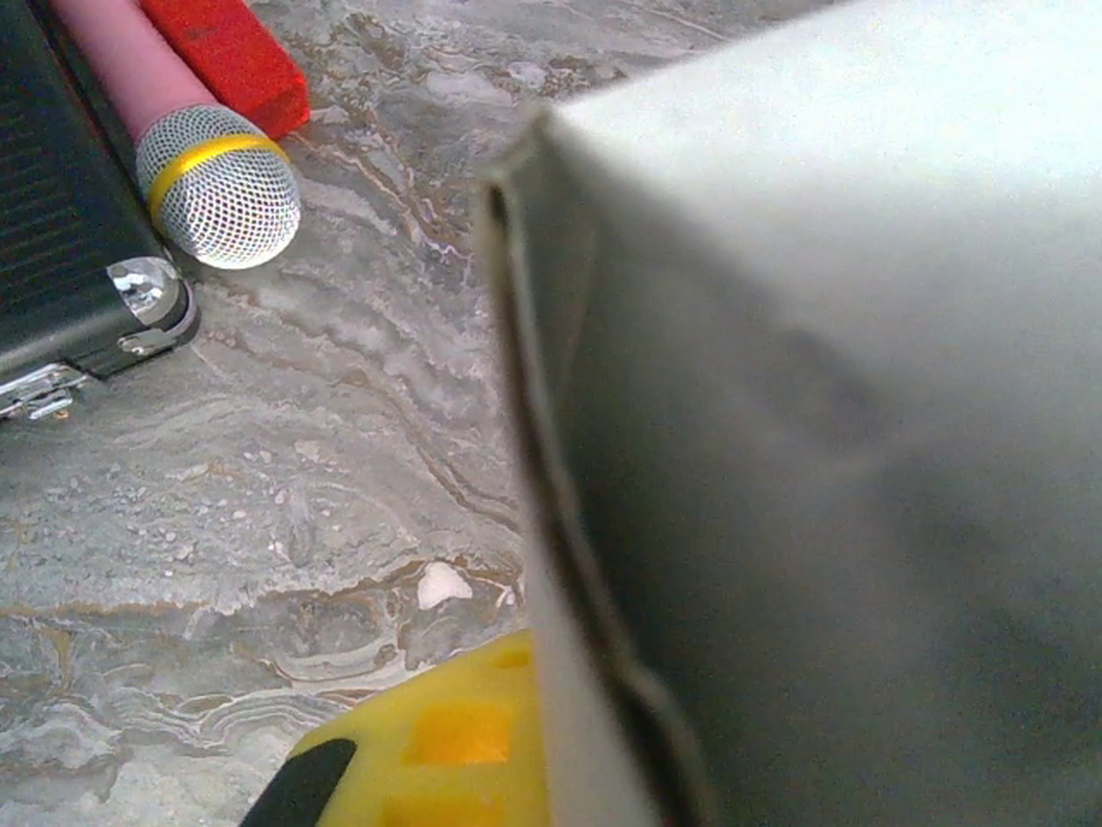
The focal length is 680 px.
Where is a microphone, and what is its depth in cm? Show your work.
Pixel: (216, 180)
Opposite edges: (79, 46), (281, 251)
Size in the image = sqrt((281 - 79)^2 + (251 - 46)^2) = 288 px
Physical size ≈ 9.8 cm
Depth = focal length * physical size / size in the image = 680 * 9.8 / 288 = 23.1 cm
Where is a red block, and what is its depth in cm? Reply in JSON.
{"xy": [219, 38], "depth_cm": 24.9}
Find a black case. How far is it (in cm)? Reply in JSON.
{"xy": [74, 219], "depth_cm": 19.6}
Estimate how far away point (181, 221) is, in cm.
22.6
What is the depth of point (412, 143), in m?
0.296
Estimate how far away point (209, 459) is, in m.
0.257
